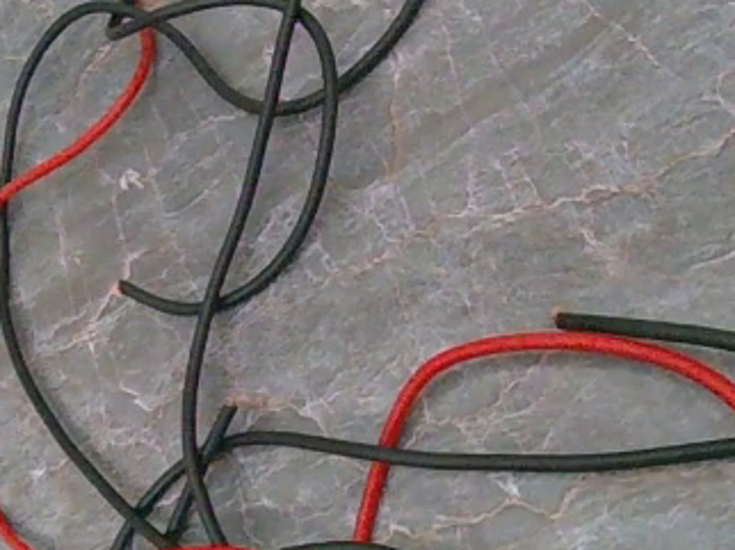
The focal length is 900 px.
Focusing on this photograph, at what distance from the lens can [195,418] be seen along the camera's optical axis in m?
0.204

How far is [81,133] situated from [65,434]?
0.087m

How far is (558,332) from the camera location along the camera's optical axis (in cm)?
16.8

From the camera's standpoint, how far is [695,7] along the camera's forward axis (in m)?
0.177

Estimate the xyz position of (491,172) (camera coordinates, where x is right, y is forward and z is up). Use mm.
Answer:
(25, 188, 21)

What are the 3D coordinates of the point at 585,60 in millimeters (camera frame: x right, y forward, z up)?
(43, 185, 42)

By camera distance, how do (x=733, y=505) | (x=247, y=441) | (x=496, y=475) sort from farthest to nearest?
(x=247, y=441) > (x=496, y=475) > (x=733, y=505)

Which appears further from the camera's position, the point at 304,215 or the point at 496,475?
the point at 304,215

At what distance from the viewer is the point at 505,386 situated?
174mm

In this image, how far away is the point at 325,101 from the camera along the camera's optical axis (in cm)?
20.8

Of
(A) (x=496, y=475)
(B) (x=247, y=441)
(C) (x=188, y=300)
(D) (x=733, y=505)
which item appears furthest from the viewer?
(C) (x=188, y=300)

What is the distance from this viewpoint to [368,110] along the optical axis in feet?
0.680

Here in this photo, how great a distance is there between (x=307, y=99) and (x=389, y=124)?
0.022m

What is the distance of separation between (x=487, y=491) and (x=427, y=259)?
50 mm

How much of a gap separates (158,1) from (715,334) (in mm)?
176

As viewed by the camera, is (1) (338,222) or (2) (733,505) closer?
(2) (733,505)

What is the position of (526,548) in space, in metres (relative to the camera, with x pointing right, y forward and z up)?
(0.030, 0.163, -0.051)

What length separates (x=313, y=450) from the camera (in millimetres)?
182

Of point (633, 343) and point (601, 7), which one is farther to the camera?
point (601, 7)

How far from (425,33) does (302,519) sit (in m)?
0.110

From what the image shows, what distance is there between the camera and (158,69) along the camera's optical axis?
245mm

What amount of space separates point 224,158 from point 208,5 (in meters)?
0.040

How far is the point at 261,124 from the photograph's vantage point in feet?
0.698
